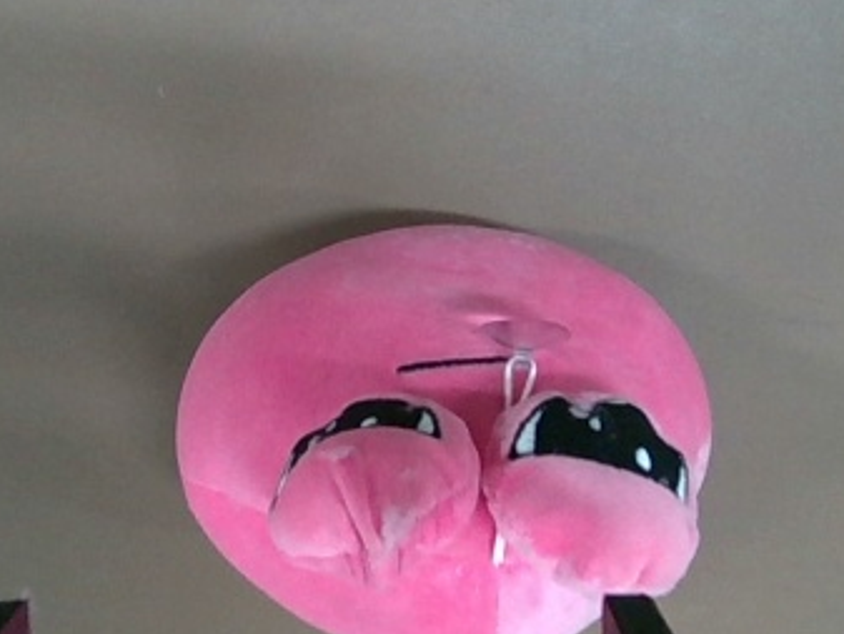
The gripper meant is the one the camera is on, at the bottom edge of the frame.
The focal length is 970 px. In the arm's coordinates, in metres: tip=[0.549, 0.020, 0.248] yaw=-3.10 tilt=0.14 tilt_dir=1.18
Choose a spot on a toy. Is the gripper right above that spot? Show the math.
Toy: pixel (439, 434)
Going straight down, the gripper lands at: (352, 429)
Offset right in the image ~ 0.021 m
Offset up in the image ~ -0.003 m
Image right, in the arm's axes = (cos(yaw), sin(yaw)) = (cos(-3.10), sin(-3.10)) = (-0.999, -0.042)
Image up, in the arm's axes = (-sin(yaw), cos(yaw)) = (0.042, -0.999)
Move = offset right * image right + offset up * image up = 0.021 * (-0.999, -0.042) + (-0.003) * (0.042, -0.999) = (-0.021, 0.002) m
Goal = tip + move = (0.549, 0.020) + (-0.021, 0.002) = (0.528, 0.022) m
Distance to move = sqrt((-0.021)**2 + 0.002**2) = 0.021 m
Lined up (within 0.02 m)? 0.021 >= 0.02, so no
